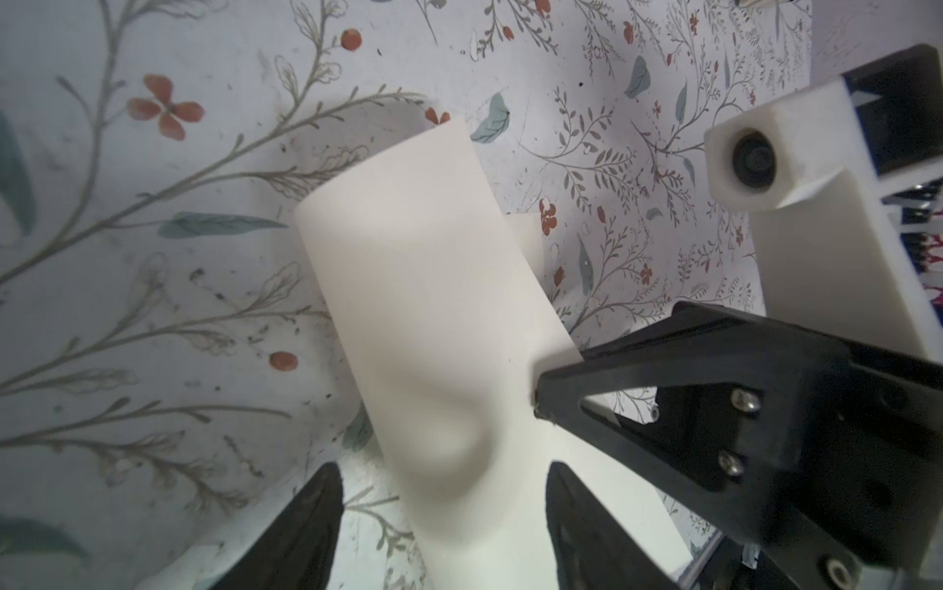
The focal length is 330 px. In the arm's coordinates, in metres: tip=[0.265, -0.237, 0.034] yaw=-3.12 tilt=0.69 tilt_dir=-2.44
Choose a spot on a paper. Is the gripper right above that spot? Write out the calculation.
Paper: pixel (450, 328)
Where the gripper would land: (391, 435)
Gap right in the picture ≈ 0.013 m
Gap up in the picture ≈ 0.038 m
Picture right, in the arm's axes = (cos(yaw), sin(yaw)) = (cos(-3.12), sin(-3.12)) = (-1.000, -0.022)
Picture up, in the arm's axes = (-sin(yaw), cos(yaw)) = (0.022, -1.000)
Move = gap right · picture right + gap up · picture up = 0.013 · (-1.000, -0.022) + 0.038 · (0.022, -1.000) = (-0.012, -0.038) m
New position = tip + move = (0.265, -0.237) + (-0.012, -0.038) = (0.253, -0.275) m
Distance to move = √((-0.012)² + (-0.038)²) = 0.040 m
Lined up (within 0.02 m)? 0.040 ≥ 0.02, so no
